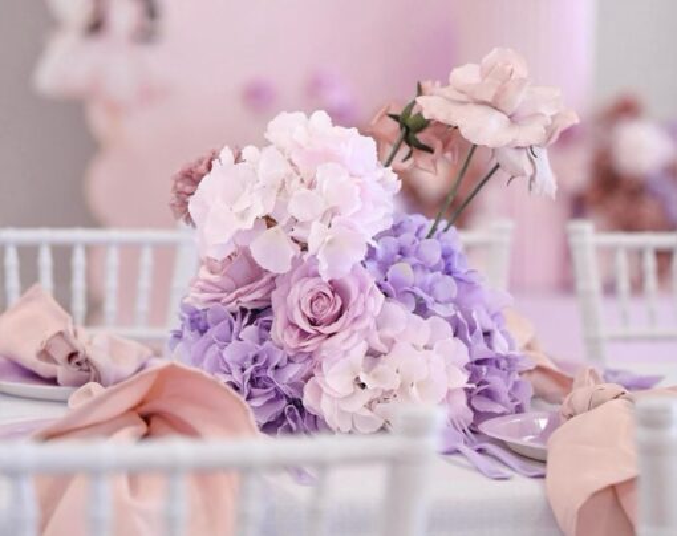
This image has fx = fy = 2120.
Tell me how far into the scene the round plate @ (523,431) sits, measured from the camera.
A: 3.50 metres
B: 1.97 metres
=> B
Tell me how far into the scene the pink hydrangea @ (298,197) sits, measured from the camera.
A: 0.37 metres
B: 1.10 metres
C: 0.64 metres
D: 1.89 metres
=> D
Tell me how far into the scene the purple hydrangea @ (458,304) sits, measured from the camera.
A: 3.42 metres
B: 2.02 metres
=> B
